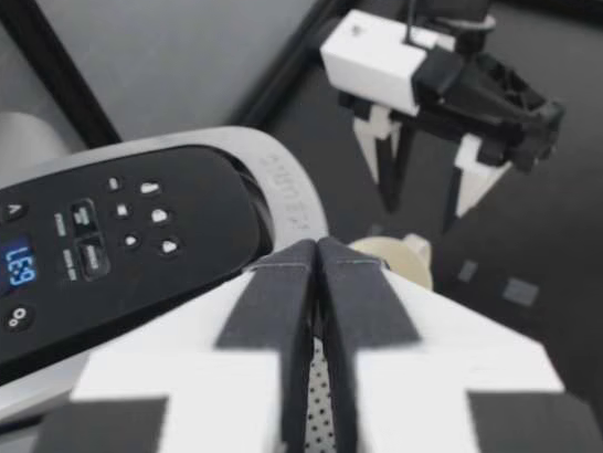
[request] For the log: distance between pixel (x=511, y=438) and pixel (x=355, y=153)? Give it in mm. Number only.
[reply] 619
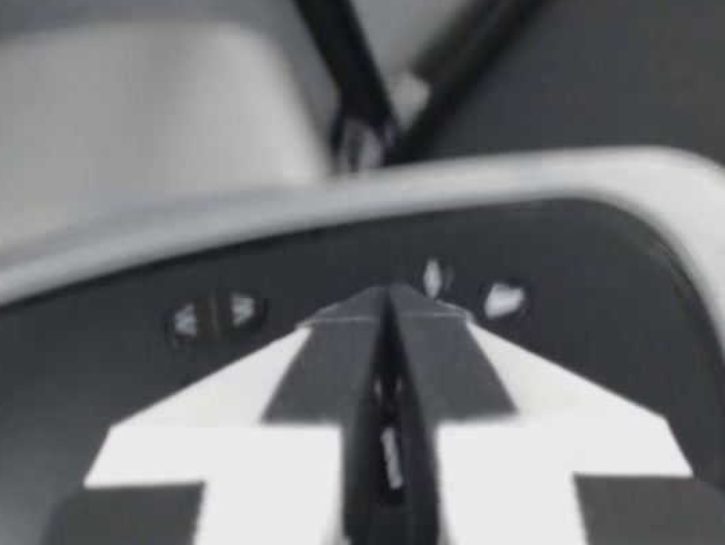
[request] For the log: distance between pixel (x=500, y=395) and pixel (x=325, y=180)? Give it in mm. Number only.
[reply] 150
